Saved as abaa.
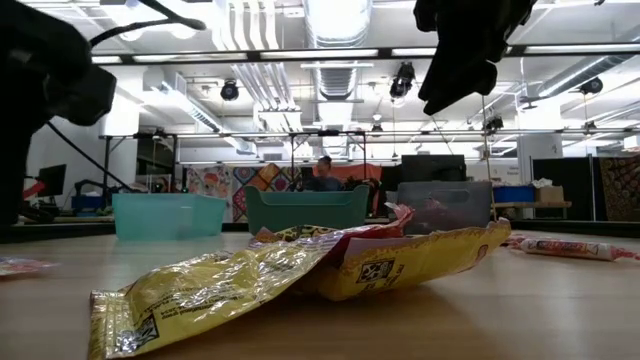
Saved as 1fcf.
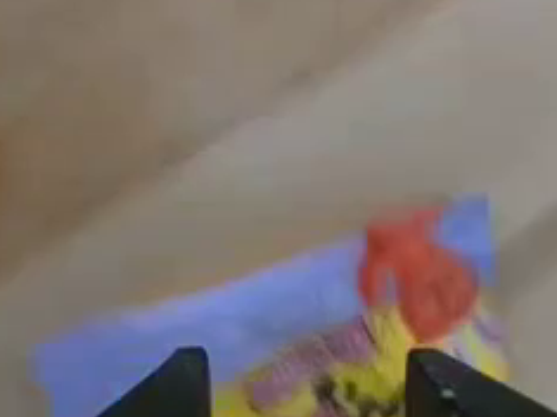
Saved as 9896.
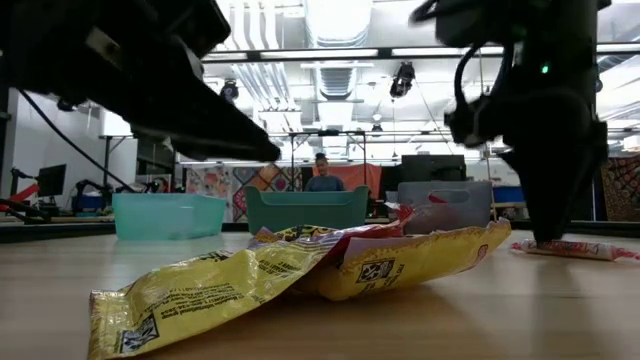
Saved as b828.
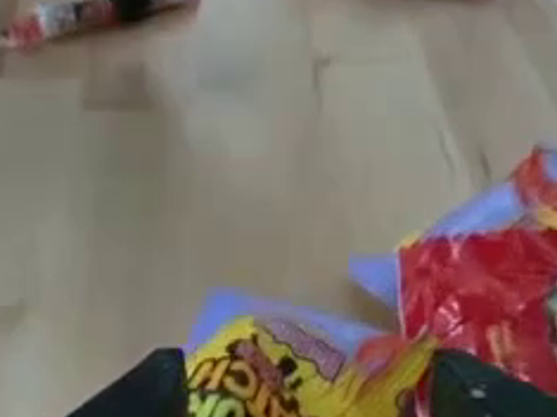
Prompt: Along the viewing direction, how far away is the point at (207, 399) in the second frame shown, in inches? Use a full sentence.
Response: Looking through the camera, the point at (207, 399) in the second frame shown is about 3.6 inches away.

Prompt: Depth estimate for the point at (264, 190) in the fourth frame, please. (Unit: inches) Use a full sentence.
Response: The z-distance from the camera to the point at (264, 190) in the fourth frame is 9.9 inches.

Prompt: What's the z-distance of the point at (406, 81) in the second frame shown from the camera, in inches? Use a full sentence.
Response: From where the picture was taken, the point at (406, 81) in the second frame shown is about 5.2 inches away.

